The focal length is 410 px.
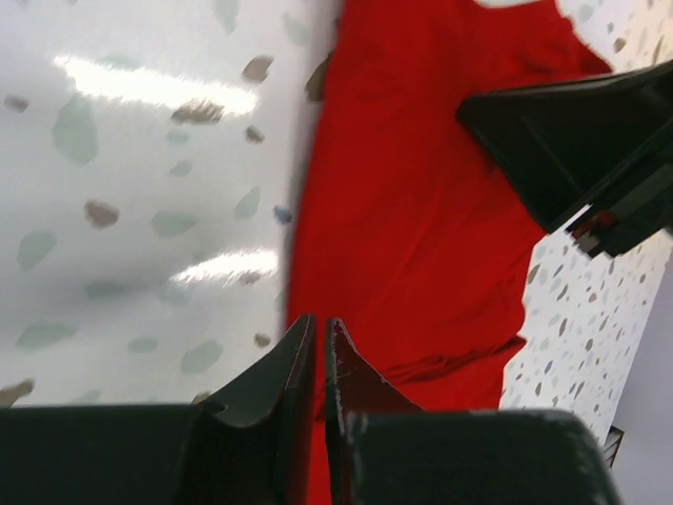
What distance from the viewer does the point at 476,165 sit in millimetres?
238

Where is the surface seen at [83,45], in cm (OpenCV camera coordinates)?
(-8.2, -6.7, 12.8)

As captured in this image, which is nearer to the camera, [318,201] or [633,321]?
[318,201]

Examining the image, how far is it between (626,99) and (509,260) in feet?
0.503

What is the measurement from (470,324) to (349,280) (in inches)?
4.48

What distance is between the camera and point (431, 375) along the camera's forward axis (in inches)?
10.43

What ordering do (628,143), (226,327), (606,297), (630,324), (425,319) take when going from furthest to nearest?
(630,324), (606,297), (425,319), (226,327), (628,143)

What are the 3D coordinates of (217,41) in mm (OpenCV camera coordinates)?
(-47, -80, 151)

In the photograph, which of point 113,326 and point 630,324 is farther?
point 630,324

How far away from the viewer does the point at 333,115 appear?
0.599ft

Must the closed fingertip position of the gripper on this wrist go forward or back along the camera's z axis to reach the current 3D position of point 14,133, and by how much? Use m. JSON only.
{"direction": "back", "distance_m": 0.024}

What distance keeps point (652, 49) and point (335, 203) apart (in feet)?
1.195

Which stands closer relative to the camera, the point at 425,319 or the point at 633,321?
the point at 425,319

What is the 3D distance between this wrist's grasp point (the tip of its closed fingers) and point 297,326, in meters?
0.022

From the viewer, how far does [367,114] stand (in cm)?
19.1

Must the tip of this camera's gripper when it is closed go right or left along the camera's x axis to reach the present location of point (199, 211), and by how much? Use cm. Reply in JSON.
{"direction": "left", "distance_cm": 5.0}

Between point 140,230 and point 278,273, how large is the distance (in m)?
0.065

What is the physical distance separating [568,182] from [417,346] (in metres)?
0.130

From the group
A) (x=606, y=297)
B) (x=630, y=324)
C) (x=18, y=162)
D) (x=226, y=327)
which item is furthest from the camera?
(x=630, y=324)

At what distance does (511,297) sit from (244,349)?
20.1 cm

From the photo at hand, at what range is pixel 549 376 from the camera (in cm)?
43.9

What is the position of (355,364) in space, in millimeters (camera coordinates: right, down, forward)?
(3, 25, 96)

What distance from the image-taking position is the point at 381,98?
192 millimetres

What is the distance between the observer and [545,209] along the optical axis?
187mm

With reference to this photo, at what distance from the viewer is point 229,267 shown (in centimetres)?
18.1

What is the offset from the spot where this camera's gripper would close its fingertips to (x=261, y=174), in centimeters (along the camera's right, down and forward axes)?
(-2.7, -6.0, 2.8)

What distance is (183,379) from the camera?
18.3cm
